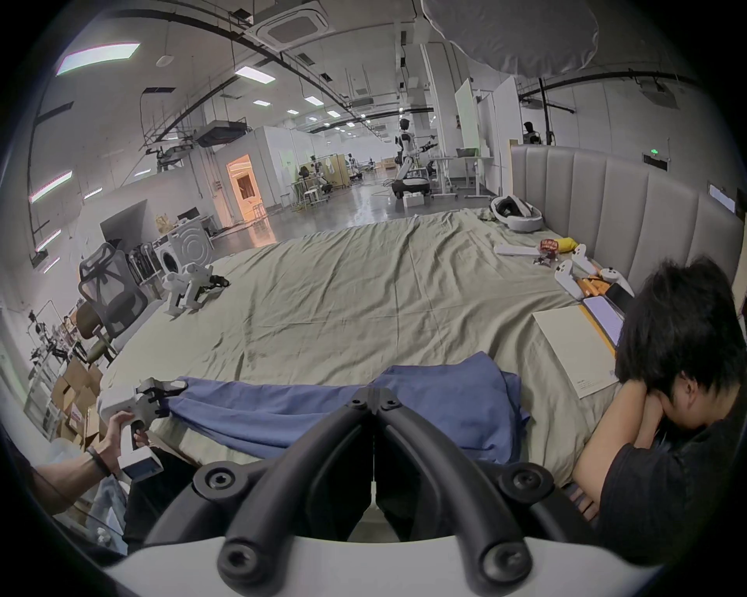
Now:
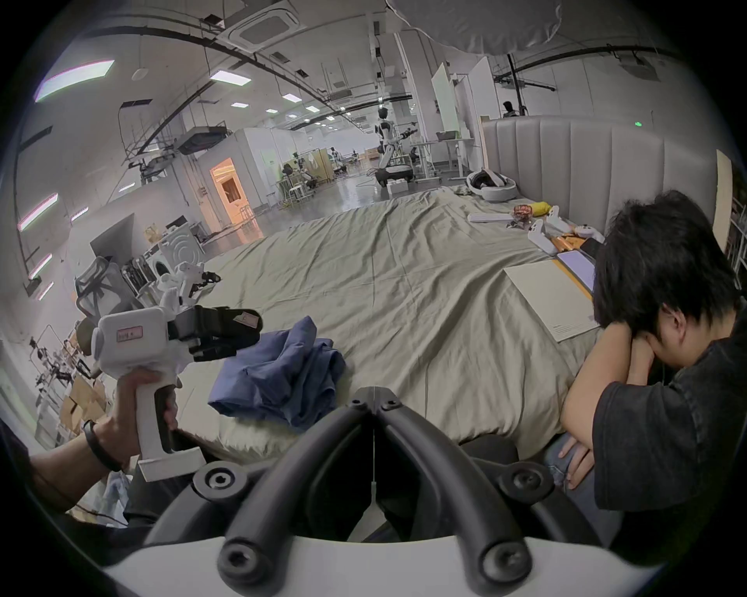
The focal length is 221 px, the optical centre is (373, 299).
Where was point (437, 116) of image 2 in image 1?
[457, 131]
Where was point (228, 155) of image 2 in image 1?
[246, 151]
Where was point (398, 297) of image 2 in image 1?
[424, 336]
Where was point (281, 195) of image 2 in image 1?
[295, 197]
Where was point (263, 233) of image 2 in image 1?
[274, 234]
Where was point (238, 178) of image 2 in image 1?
[254, 175]
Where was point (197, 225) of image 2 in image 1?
[209, 218]
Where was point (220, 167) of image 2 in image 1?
[237, 163]
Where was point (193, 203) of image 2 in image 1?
[207, 195]
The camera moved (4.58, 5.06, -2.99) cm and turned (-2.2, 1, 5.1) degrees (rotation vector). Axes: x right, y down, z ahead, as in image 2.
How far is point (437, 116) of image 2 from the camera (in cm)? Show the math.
Same point in image 1: (457, 131)
Lens distortion: too large to triangulate
Estimated depth ≈ 405.0 cm
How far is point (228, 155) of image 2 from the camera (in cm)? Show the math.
Same point in image 1: (246, 151)
Lens distortion: too large to triangulate
Estimated depth ≈ 506.0 cm
